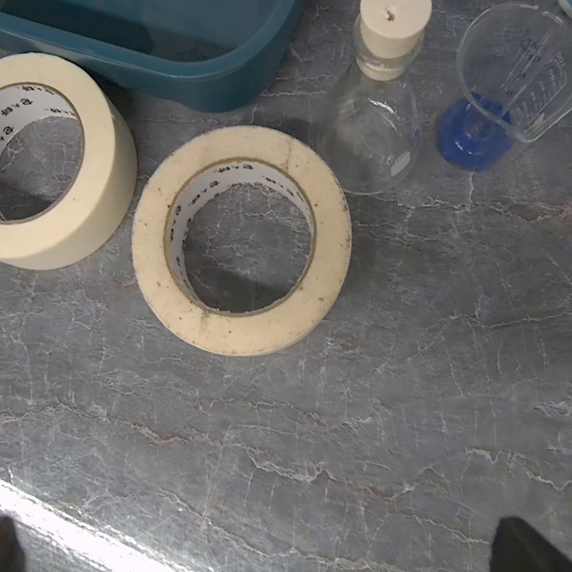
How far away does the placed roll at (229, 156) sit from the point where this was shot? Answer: 263 millimeters
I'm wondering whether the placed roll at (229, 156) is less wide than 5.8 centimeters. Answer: nope
